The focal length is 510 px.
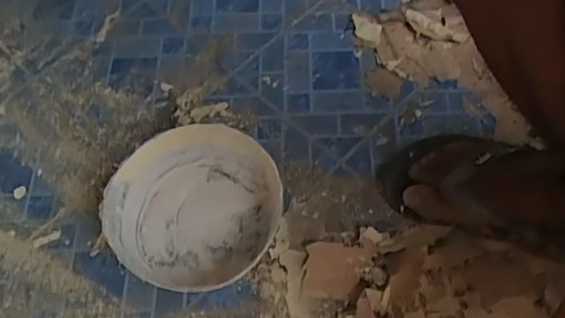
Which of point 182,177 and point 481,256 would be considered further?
point 182,177

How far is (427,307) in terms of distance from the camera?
1.778ft

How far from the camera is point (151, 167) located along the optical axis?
609mm

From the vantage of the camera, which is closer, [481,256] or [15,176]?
[481,256]

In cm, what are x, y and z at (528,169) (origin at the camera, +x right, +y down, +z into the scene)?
(26.4, 1.1, 54.7)

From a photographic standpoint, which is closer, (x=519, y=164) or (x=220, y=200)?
(x=519, y=164)

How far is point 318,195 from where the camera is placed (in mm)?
615

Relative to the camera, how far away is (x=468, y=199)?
572 millimetres

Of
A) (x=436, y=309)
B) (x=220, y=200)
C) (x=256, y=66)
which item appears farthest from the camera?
(x=256, y=66)

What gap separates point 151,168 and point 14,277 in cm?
20.2

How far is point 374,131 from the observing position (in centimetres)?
65.6

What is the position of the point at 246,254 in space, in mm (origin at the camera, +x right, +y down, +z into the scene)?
(-42, 110, 587)

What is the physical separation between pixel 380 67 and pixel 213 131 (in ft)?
0.855

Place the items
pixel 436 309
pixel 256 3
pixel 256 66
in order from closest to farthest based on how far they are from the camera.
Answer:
pixel 436 309 → pixel 256 66 → pixel 256 3

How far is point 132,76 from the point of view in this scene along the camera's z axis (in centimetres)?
72.6

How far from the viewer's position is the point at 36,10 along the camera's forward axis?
79.7cm

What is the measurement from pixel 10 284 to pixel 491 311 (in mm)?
540

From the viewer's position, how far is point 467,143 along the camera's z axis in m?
0.614

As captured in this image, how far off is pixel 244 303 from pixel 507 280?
28.7 cm

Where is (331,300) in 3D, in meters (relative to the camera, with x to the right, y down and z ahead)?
(0.054, 0.154, 0.556)

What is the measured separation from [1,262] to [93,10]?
401 millimetres

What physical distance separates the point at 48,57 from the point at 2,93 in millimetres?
82

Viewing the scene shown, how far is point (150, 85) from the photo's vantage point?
0.719 m
